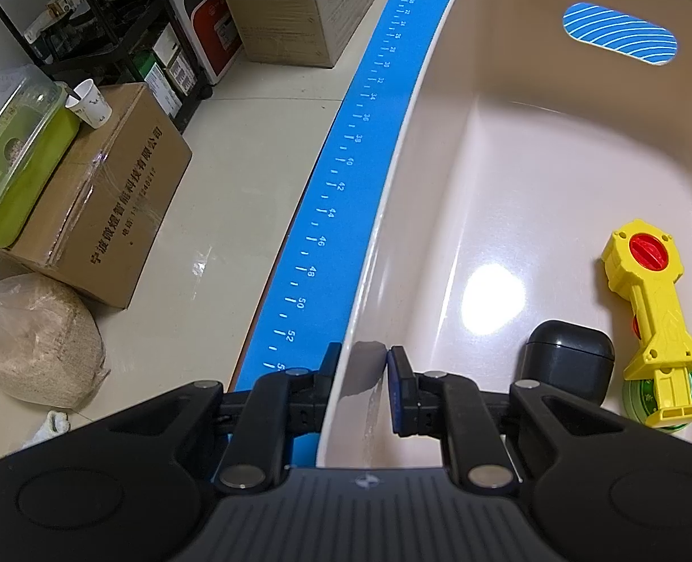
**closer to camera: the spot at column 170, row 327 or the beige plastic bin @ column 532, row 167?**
The beige plastic bin @ column 532, row 167.

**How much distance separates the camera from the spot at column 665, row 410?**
Roughly 13.8 cm.

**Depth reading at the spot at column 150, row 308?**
Roughly 75.6 cm.

